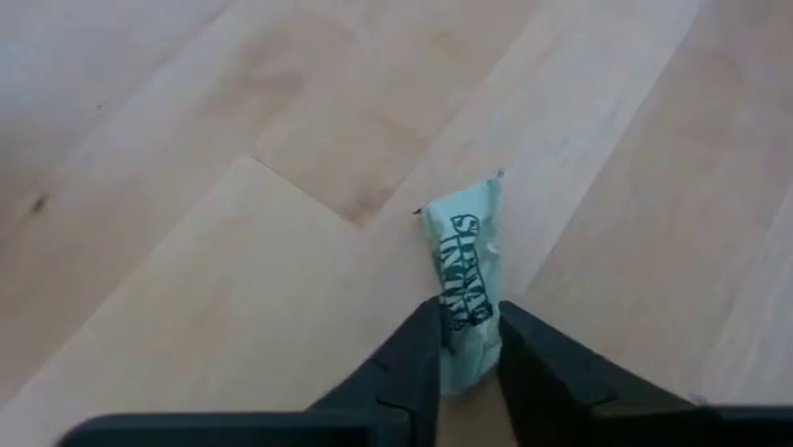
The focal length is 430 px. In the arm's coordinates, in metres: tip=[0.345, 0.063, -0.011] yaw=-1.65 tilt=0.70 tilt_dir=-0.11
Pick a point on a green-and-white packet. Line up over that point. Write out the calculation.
Green-and-white packet: pixel (462, 268)
Spot straight below the gripper: (462, 315)
Error right in the image ≈ -0.002 m
Error up in the image ≈ 0.009 m
Image right, in the arm's axes = (cos(yaw), sin(yaw)) = (cos(-1.65), sin(-1.65)) = (-0.079, -0.997)
Image up, in the arm's axes = (-sin(yaw), cos(yaw)) = (0.997, -0.079)
Move = error right × image right + error up × image up = -0.002 × (-0.079, -0.997) + 0.009 × (0.997, -0.079) = (0.009, 0.001) m
New position = tip + move = (0.345, 0.063) + (0.009, 0.001) = (0.354, 0.064) m
Length of the move = √(0.009² + 0.001²) = 0.009 m
Lined up before the move (within 0.02 m)? 0.009 < 0.02, so yes
